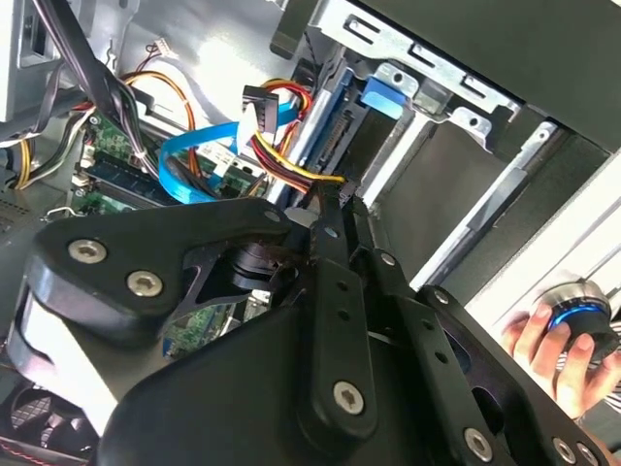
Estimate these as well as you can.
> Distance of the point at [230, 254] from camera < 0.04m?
No
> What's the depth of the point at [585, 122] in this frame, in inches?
Around 5.4in
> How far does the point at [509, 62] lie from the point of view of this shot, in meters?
Around 0.128m
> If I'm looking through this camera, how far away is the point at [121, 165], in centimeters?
Around 31.7cm
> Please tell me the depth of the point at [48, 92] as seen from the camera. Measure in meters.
Around 0.224m
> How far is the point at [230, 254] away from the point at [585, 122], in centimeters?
Around 13.3cm
